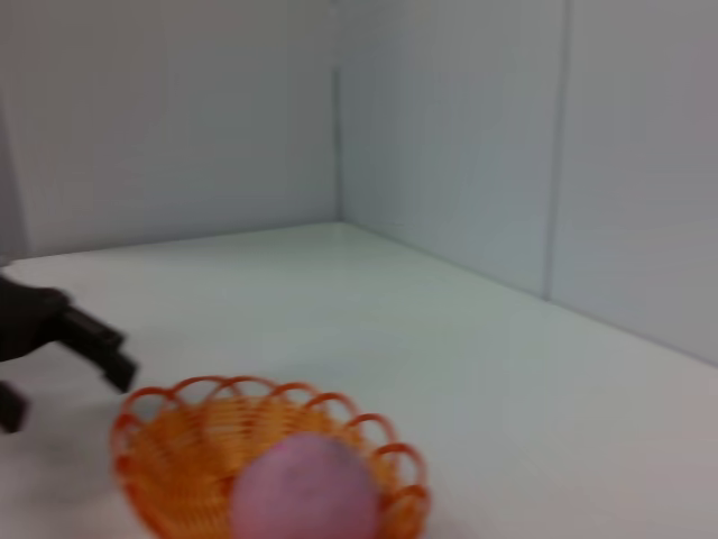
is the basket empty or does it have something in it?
it has something in it

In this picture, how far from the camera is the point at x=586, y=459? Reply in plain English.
The point at x=586, y=459 has a depth from the camera of 37.8 cm.

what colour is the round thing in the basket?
pink

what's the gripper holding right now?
it doesn't look like it's holding anything.

